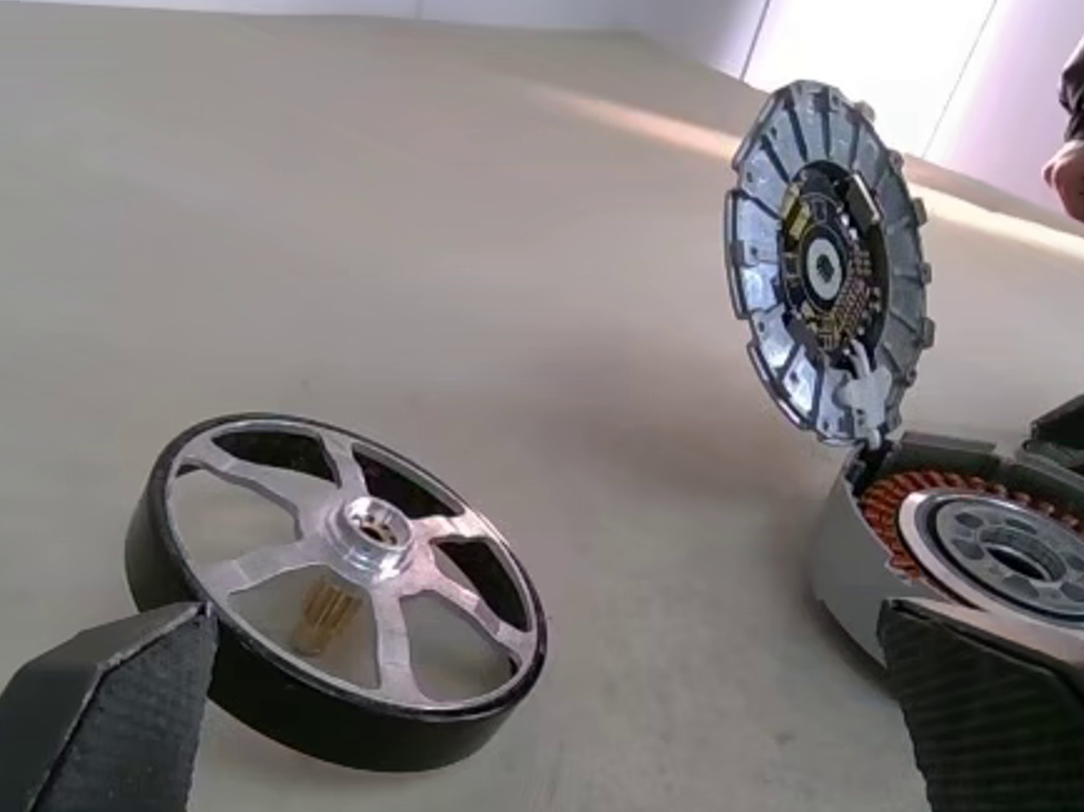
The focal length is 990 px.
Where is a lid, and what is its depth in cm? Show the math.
Position in the image: (825, 221)
Edges: (819, 82), (836, 444)
Apparent size = sqrt((836 - 819)^2 + (444 - 82)^2) = 362 px
Actual size: about 9.1 cm
Depth = focal length * actual size / apparent size = 990 * 9.1 / 362 = 24.9 cm
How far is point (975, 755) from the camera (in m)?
0.085
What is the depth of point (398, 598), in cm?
17.8
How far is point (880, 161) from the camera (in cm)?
25.7
